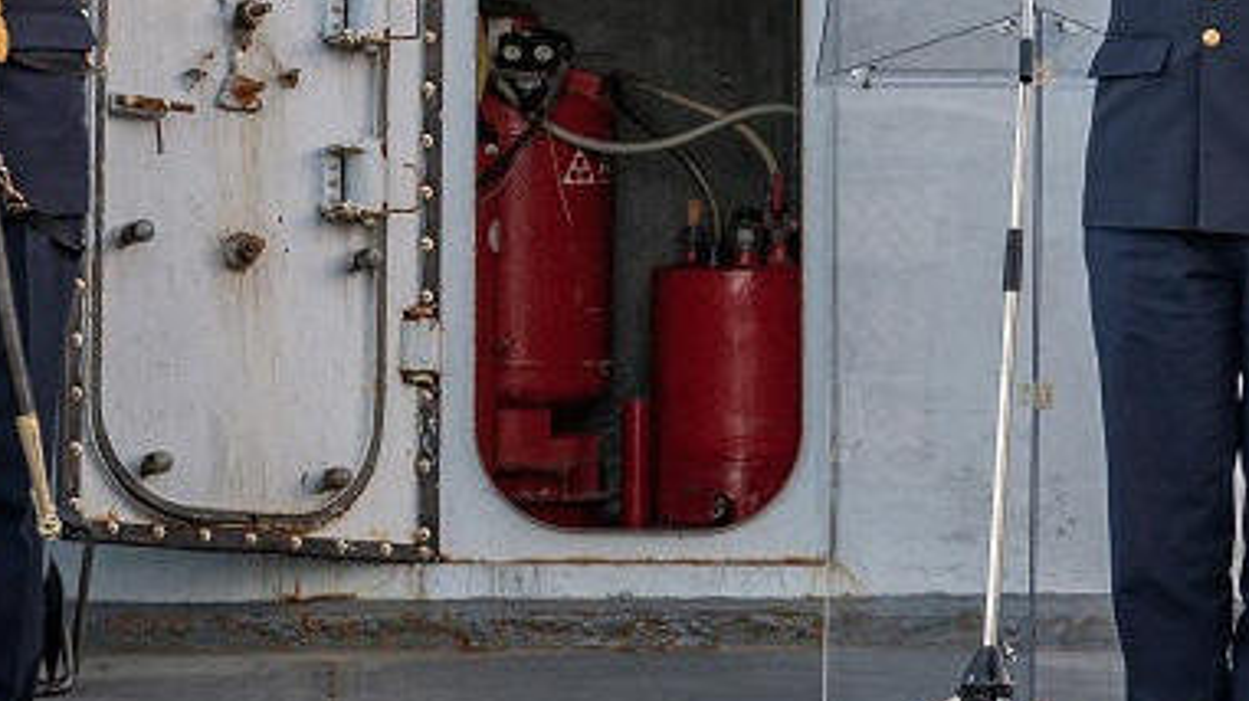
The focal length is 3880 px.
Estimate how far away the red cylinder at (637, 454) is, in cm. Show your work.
Opposite edges: (636, 396), (636, 529)
Real span ≈ 33.0 cm
Apparent span = 529 − 396 = 133 px
Distance = focal length × real span / apparent span = 3880 × 33.0 / 133 = 962.7 cm
